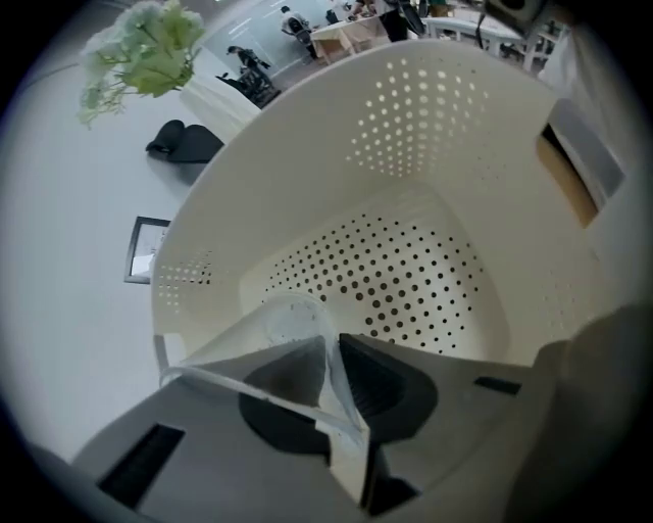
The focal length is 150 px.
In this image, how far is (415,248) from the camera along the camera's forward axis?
167 millimetres

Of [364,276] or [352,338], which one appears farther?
[364,276]

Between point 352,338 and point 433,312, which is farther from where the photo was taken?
point 433,312

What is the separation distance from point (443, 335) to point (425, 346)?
0.077ft

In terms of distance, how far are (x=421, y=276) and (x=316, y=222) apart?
15.0 cm

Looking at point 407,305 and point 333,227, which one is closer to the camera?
point 407,305

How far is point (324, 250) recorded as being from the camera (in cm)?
21.1

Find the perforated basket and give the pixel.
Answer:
[449,112]

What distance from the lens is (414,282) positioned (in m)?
0.163

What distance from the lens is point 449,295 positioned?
0.145 metres

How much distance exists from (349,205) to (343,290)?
4.45 inches

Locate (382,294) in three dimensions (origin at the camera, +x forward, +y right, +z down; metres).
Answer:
(0.175, 0.064, 0.038)

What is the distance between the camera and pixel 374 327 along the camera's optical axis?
0.563ft

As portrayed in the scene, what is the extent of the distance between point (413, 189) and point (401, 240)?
7.0 cm

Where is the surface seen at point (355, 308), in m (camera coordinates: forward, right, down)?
(0.185, 0.034, 0.057)

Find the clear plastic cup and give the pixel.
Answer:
(291, 320)

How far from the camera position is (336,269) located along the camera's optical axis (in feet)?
0.671

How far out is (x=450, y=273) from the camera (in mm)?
148

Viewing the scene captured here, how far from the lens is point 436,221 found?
6.26 inches
